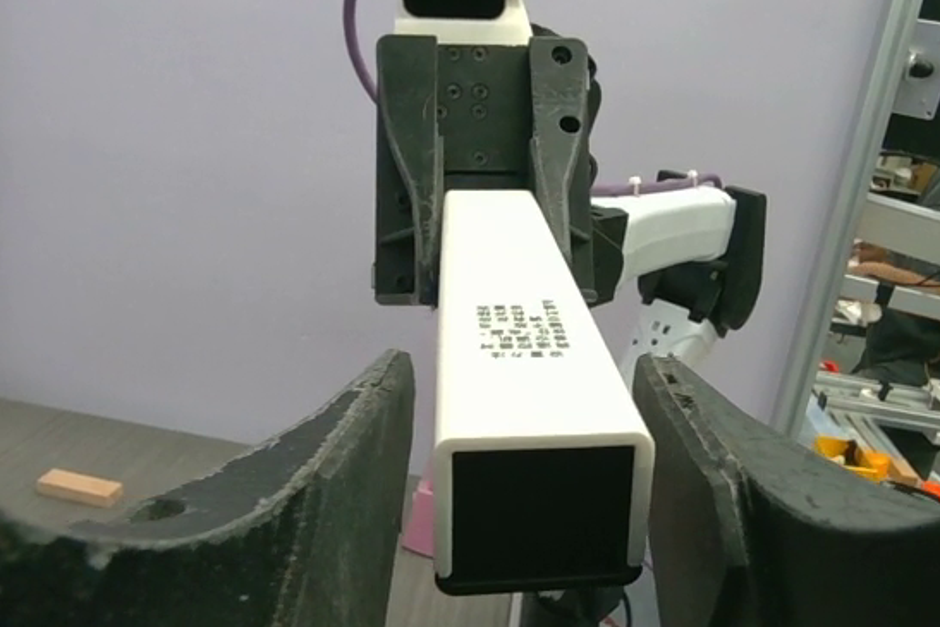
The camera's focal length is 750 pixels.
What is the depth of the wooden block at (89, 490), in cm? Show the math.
Real size ≈ 8.6 cm
Endpoints: (38, 479), (120, 497)
Size in pixels = sqrt((120 - 38)^2 + (497 - 479)^2) = 84 px
Depth = focal length * real size / size in pixels = 750 * 8.6 / 84 = 76.8 cm
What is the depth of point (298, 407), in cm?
93.2
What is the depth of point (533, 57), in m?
0.277
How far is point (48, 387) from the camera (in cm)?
93.7
